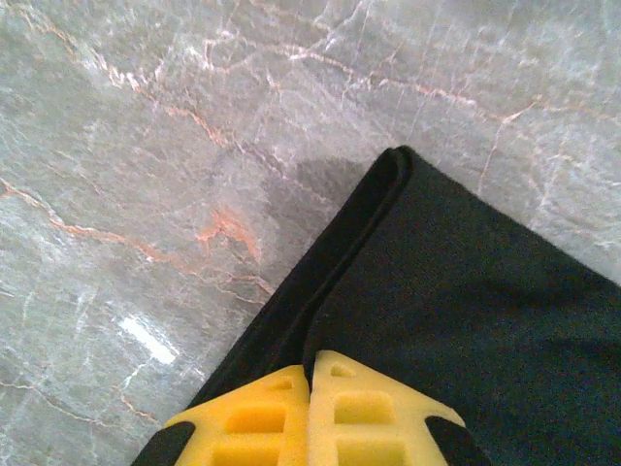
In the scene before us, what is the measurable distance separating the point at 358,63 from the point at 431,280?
0.065 metres

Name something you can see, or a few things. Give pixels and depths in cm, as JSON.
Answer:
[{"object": "black shirt", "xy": [466, 311], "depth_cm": 11.0}, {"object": "worktop", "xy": [145, 136], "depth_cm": 11.1}]

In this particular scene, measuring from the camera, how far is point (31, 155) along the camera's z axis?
0.370 ft

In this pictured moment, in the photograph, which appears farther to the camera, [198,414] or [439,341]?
[439,341]

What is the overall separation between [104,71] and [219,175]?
4.5 cm

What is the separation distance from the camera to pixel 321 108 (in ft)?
0.358

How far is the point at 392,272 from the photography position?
0.358ft

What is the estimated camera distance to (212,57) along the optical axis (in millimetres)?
109

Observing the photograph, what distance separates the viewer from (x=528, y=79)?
107mm

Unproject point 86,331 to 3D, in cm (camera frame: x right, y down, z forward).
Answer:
(-6.8, 3.0, 11.7)

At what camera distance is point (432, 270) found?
10.8 centimetres

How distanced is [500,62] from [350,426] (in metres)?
0.103

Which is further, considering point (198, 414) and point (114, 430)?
point (114, 430)

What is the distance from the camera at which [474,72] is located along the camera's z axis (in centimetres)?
10.7

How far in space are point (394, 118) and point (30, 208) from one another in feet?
0.365

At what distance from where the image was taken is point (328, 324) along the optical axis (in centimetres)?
11.0

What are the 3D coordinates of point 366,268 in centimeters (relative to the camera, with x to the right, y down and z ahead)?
(1.7, 1.0, 11.0)

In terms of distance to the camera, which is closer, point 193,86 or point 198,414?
point 198,414
